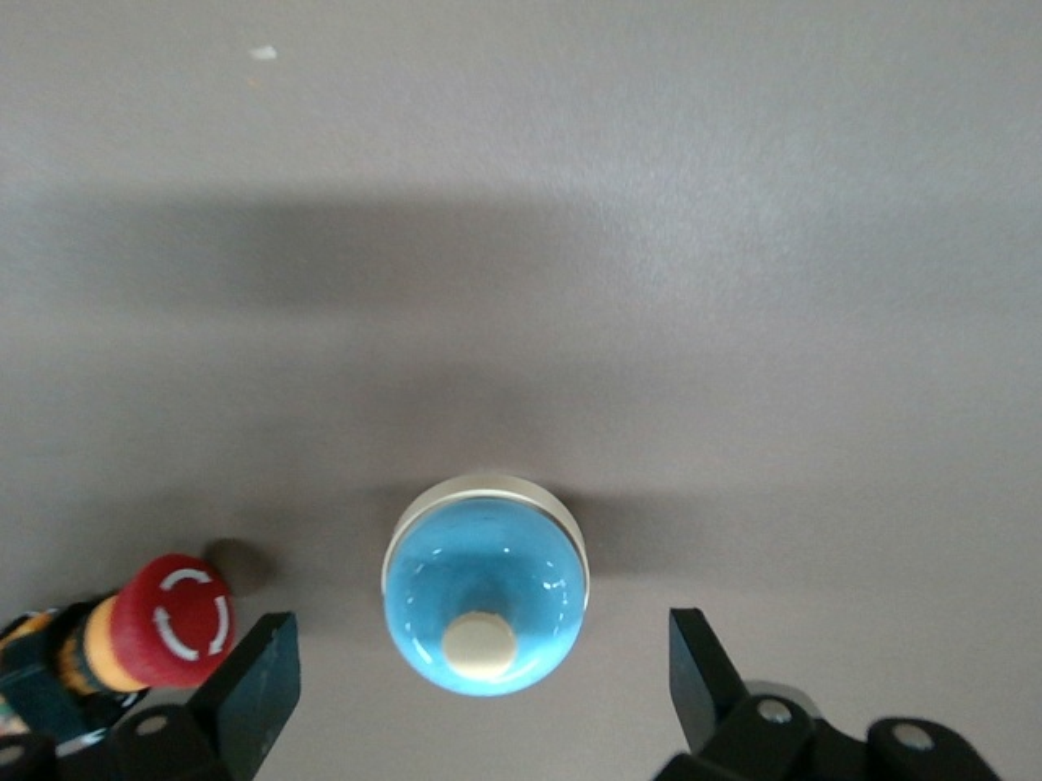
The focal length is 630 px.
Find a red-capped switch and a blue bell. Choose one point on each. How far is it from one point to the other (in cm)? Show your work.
Red-capped switch: at (161, 628), depth ≈ 17.3 cm
Blue bell: at (484, 583), depth ≈ 16.1 cm
Difference across the image ≈ 9.2 cm
Depth difference = 17.3 - 16.1 = 1.2 cm
Straight-line distance = √(difference across the image² + depth difference²) = √(9.2² + 1.2²) = 9.3 cm
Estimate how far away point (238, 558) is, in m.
0.199
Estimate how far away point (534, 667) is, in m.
0.170
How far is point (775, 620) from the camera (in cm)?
20.8
